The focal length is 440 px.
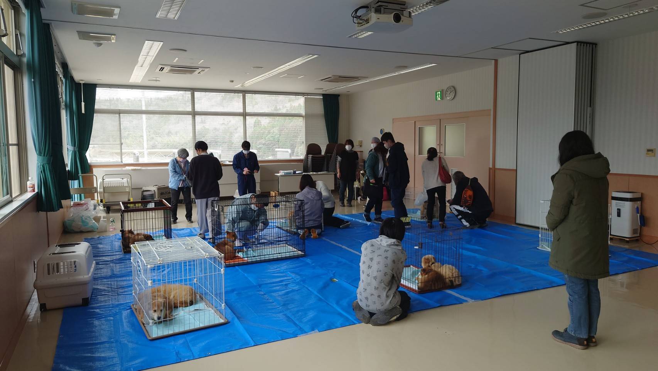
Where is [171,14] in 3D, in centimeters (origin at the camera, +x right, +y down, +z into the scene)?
(-177, -191, 498)

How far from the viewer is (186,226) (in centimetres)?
784

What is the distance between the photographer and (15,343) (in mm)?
3250

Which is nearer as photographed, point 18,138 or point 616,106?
point 18,138

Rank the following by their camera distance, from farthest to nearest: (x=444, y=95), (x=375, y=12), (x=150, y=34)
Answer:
1. (x=444, y=95)
2. (x=150, y=34)
3. (x=375, y=12)

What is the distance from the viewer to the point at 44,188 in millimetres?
4570

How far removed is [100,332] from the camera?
345cm

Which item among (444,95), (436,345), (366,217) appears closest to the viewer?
(436,345)

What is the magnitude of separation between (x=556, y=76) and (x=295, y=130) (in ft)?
25.6

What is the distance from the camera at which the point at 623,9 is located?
16.2 ft

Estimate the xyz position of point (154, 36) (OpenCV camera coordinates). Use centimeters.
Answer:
(-237, -202, 604)

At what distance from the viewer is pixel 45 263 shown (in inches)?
151

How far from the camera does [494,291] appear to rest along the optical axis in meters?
4.31

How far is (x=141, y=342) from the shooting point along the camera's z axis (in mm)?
3264

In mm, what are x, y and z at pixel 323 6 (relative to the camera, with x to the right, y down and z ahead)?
(-56, -1916, 4754)

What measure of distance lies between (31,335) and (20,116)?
2.59 meters

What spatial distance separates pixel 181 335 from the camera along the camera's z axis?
133 inches

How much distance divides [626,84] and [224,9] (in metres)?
5.55

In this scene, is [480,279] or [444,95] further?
[444,95]

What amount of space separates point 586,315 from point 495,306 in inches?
36.7

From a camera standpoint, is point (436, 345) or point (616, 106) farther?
point (616, 106)

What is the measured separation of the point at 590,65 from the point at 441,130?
11.2 feet

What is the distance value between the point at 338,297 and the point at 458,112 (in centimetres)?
610
